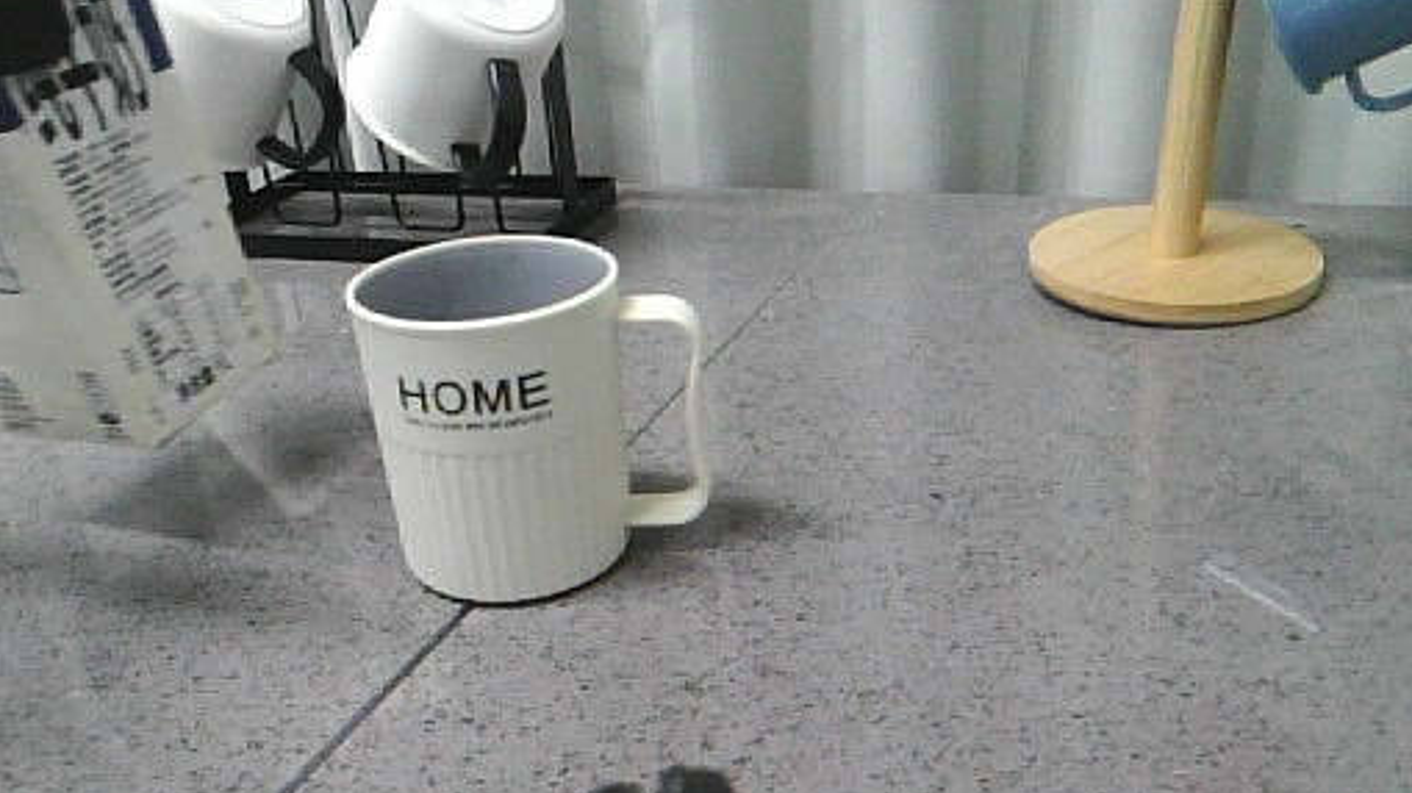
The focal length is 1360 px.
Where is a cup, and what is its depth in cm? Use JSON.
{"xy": [486, 336], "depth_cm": 38.3}
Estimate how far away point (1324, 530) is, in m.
0.434
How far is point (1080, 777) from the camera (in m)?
0.344
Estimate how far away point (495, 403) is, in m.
0.394
